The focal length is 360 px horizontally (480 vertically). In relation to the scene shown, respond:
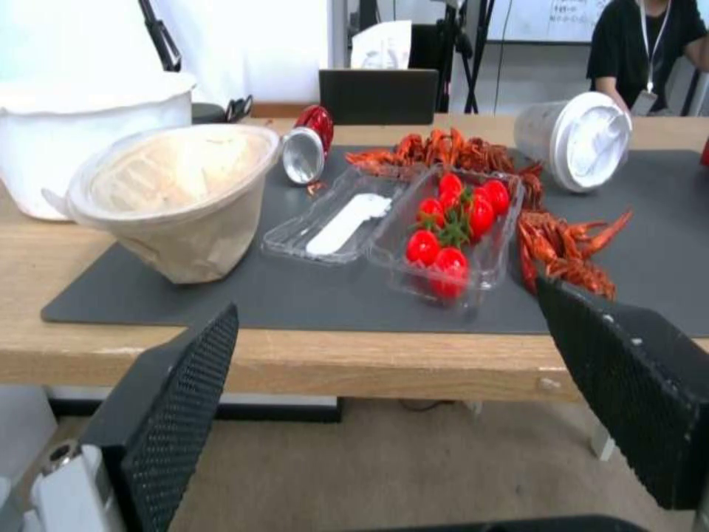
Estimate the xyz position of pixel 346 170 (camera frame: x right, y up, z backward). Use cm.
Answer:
(-0.8, 9.6, -46.7)

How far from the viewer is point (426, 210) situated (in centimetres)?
35.0

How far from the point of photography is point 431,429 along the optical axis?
3.827 ft

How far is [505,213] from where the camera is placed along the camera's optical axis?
0.365 m

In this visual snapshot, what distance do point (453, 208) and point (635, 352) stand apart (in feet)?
0.922

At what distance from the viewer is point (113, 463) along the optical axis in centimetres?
6.7

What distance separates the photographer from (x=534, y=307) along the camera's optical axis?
27.1 centimetres

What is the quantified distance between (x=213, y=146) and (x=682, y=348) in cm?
40.4

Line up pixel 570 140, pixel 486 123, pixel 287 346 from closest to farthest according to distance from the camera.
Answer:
pixel 287 346
pixel 570 140
pixel 486 123

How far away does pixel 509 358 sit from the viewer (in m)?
0.235

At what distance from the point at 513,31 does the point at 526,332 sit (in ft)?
8.699

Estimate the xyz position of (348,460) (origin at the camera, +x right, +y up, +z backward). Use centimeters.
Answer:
(-1.2, -43.9, -109.1)

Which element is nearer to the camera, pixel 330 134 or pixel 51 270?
pixel 51 270

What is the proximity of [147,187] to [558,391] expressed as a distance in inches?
14.02

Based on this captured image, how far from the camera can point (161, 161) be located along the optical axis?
1.169 ft

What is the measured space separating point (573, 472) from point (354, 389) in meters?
1.112

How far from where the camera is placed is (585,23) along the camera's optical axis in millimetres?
2368

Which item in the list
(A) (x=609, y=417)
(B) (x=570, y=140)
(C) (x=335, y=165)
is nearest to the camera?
(A) (x=609, y=417)

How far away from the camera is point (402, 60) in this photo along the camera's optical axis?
0.722m

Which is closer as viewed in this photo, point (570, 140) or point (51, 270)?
point (51, 270)

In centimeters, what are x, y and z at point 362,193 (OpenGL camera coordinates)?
(1.1, 6.6, -42.5)

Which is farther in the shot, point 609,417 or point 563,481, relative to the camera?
point 563,481

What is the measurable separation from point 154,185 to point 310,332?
200mm
